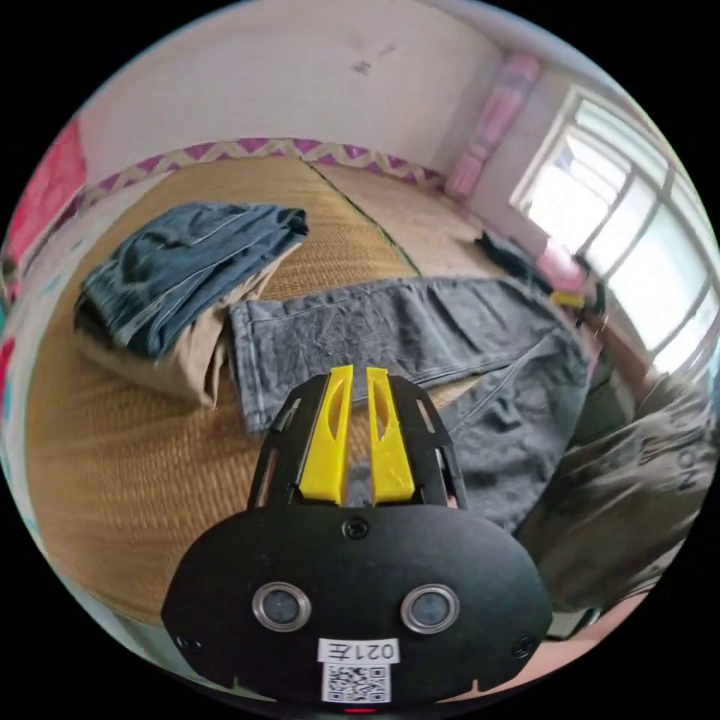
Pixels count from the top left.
1. what depth is the flat leg at [375, 329] at
Answer in cm. Round it. Return JSON.
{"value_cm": 41}
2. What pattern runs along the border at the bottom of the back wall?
a zigzag pattern
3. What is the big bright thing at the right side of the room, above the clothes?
a window
4. Along the viewing direction, how far away is pixel [202, 349]? Answer in cm. Round it. Return JSON.
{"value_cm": 26}
5. How far is pixel [291, 325] from where the picture was taken? Answer in cm. Round it. Return JSON.
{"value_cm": 36}
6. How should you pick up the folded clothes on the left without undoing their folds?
support the stack from underneath
